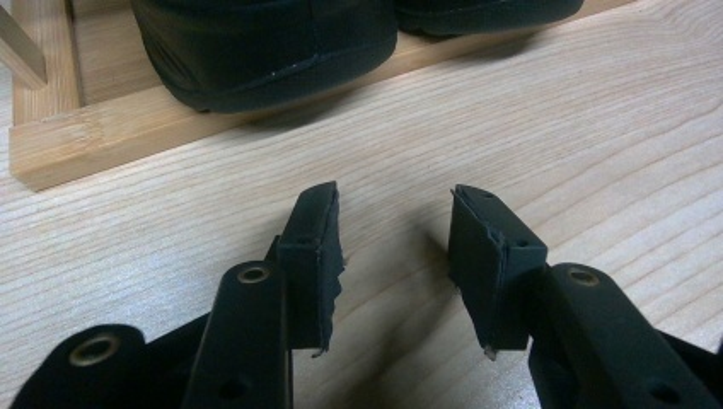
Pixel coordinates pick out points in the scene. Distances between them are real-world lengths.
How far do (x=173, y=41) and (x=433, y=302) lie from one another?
0.333 feet

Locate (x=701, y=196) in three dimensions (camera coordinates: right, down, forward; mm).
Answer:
(114, -3, 124)

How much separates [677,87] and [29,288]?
9.37 inches

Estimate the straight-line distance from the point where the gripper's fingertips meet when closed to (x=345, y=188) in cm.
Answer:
2.2

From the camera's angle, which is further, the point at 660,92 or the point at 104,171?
the point at 660,92

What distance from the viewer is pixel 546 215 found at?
11.9cm

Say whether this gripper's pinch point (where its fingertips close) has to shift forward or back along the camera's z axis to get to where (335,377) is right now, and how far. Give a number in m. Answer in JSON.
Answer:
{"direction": "back", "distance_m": 0.019}

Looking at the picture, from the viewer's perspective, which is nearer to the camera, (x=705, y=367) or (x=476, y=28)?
(x=705, y=367)

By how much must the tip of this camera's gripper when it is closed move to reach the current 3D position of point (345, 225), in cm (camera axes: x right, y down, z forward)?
(-1.5, -0.1, 0.2)

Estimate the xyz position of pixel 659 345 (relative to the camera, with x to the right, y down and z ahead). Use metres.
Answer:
(0.042, 0.020, 0.052)

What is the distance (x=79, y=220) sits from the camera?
114 mm

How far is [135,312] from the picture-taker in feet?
0.331

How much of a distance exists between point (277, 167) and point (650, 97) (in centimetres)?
14.9

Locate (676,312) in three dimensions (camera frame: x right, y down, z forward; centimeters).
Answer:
(8.9, 3.1, 10.4)

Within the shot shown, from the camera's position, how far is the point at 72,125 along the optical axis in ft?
0.394

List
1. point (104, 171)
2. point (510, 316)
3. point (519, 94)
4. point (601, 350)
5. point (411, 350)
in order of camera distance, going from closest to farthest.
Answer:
point (601, 350) < point (510, 316) < point (411, 350) < point (104, 171) < point (519, 94)

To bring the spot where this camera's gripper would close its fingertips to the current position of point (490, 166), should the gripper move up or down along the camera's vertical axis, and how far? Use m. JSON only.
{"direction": "up", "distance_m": 0.021}

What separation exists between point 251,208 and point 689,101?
0.173 metres

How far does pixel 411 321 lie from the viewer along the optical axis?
0.101 metres

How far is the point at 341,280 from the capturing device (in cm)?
10.6

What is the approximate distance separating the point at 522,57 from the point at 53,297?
0.186 meters

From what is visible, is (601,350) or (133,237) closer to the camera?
(601,350)

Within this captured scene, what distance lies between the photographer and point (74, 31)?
149 millimetres

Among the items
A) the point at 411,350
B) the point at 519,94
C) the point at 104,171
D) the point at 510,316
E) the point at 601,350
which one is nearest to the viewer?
the point at 601,350

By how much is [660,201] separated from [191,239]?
15.2 centimetres

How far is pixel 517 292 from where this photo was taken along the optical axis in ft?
0.234

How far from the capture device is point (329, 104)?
5.52 inches
